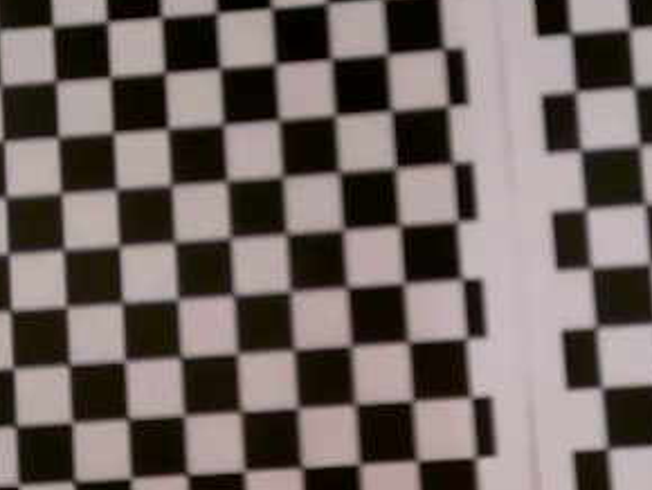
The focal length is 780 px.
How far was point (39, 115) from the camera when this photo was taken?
91 mm

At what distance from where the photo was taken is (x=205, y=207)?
0.295 ft

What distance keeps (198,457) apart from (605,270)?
1.98 inches

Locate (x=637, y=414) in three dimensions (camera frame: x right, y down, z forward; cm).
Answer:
(3.4, 1.9, 8.5)

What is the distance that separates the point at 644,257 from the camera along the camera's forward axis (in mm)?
85

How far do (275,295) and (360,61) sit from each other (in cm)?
2.8

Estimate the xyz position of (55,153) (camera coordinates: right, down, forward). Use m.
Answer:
(-0.031, -0.011, 0.091)

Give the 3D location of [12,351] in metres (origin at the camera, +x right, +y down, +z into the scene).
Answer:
(-0.036, 0.012, 0.092)

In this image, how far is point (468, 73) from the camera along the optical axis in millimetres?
86

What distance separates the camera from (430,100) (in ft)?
0.285

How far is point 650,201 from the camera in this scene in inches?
3.33

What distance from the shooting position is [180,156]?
9.0 centimetres

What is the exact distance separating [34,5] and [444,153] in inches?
1.97

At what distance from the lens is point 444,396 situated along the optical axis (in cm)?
8.8

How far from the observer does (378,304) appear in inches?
3.49

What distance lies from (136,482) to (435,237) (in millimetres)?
44

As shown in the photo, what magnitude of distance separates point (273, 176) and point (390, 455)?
0.112 feet
